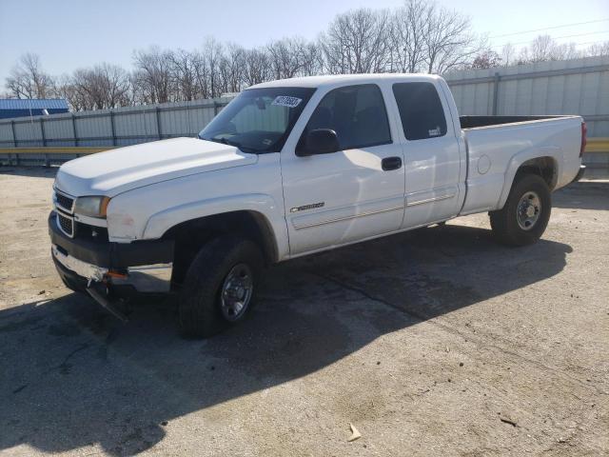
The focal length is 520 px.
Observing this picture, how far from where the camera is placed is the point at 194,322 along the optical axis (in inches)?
159

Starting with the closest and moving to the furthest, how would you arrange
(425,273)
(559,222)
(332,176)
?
(332,176) → (425,273) → (559,222)

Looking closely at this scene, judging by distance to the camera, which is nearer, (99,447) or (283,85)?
(99,447)

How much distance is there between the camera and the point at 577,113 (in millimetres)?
12016

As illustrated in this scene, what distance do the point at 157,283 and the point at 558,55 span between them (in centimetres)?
5418

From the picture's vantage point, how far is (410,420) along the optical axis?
3.06 metres

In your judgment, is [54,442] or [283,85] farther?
[283,85]

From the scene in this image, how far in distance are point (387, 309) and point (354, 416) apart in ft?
5.49

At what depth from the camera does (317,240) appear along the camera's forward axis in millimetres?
4652

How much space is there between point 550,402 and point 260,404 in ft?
5.86

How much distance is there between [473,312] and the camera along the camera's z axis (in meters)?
4.55

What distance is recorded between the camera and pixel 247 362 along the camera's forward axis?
150 inches

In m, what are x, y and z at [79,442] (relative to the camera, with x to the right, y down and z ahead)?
(-1.26, 1.20, 2.93)

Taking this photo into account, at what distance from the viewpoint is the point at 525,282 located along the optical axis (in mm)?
5281

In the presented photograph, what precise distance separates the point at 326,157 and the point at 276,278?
173 centimetres

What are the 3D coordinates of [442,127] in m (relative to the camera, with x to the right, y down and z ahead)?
(1.44, -1.06, 5.45)

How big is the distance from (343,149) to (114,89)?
70287 mm

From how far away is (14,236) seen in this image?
8.20 m

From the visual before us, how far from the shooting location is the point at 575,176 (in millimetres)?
6867

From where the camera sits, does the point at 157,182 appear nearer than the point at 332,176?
Yes

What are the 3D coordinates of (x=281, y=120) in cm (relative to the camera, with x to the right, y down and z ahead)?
(-21, -95, 461)

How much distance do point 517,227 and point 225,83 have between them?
2365 inches

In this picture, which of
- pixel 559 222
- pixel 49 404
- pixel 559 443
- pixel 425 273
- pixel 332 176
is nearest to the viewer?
pixel 559 443
